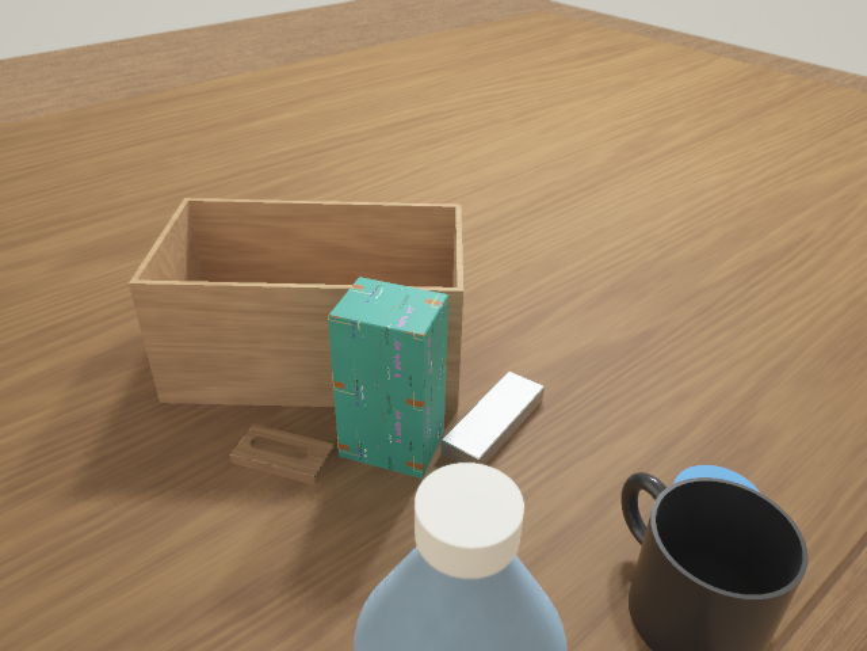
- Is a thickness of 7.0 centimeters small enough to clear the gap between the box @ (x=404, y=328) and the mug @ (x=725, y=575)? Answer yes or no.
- Yes
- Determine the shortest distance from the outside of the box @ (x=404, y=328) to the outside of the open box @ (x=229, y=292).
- 0.7 centimeters
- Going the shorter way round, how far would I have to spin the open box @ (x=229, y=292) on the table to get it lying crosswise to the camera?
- 1 deg
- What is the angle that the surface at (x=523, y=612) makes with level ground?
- 63 deg
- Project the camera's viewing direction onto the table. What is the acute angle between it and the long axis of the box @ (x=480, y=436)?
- 34 deg
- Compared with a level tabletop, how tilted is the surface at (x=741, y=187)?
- 0 deg
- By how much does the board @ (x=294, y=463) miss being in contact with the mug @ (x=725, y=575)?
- 19.4 centimeters
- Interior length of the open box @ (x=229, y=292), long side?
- 21.6 centimeters
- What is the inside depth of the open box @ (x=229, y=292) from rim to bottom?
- 10.2 centimeters
